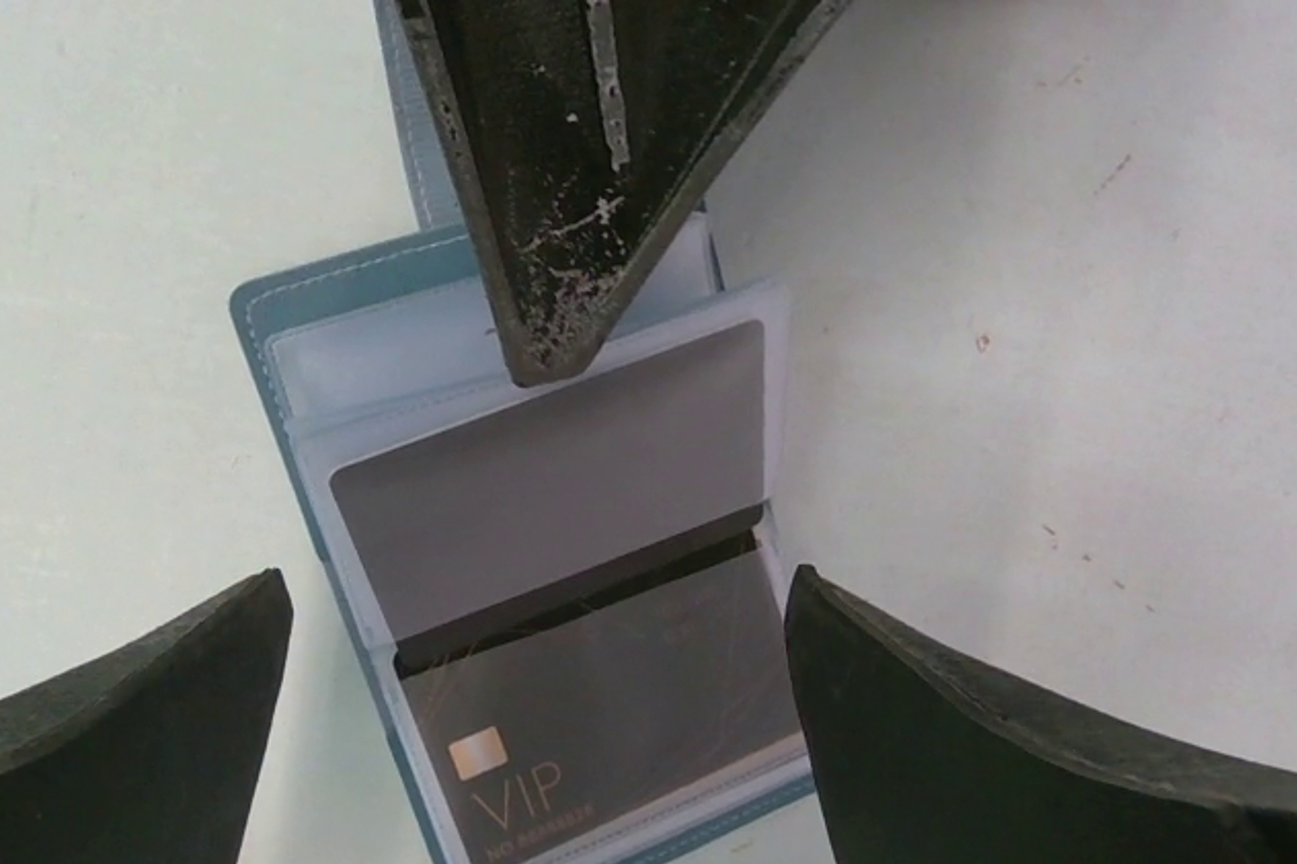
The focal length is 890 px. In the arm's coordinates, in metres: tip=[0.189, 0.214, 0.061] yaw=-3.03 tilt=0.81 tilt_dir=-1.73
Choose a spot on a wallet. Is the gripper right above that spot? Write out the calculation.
Wallet: pixel (544, 522)
Going straight down, the gripper lands at: (492, 558)
Gap right in the picture ≈ 0.011 m
Gap up in the picture ≈ 0.007 m
Picture right, in the arm's axes = (cos(yaw), sin(yaw)) = (cos(-3.03), sin(-3.03)) = (-0.994, -0.111)
Picture up, in the arm's axes = (-sin(yaw), cos(yaw)) = (0.111, -0.994)
Move = gap right × picture right + gap up × picture up = 0.011 × (-0.994, -0.111) + 0.007 × (0.111, -0.994) = (-0.010, -0.008) m
Target = tip + move = (0.189, 0.214) + (-0.010, -0.008) = (0.179, 0.206) m
Distance to move = √((-0.010)² + (-0.008)²) = 0.013 m
Lined up (within 0.02 m)? 0.013 < 0.02, so yes
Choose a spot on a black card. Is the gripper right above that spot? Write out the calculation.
Black card: pixel (604, 709)
Going straight down, the gripper lands at: (492, 558)
Gap right in the picture ≈ 0.026 m
Gap up in the picture ≈ -0.036 m
Picture right, in the arm's axes = (cos(yaw), sin(yaw)) = (cos(-3.03), sin(-3.03)) = (-0.994, -0.111)
Picture up, in the arm's axes = (-sin(yaw), cos(yaw)) = (0.111, -0.994)
Move = gap right × picture right + gap up × picture up = 0.026 × (-0.994, -0.111) + (-0.036) × (0.111, -0.994) = (-0.030, 0.033) m
Target = tip + move = (0.189, 0.214) + (-0.030, 0.033) = (0.159, 0.247) m
Distance to move = √((-0.030)² + 0.033²) = 0.045 m
Lined up (within 0.02 m)? 0.045 ≥ 0.02, so no
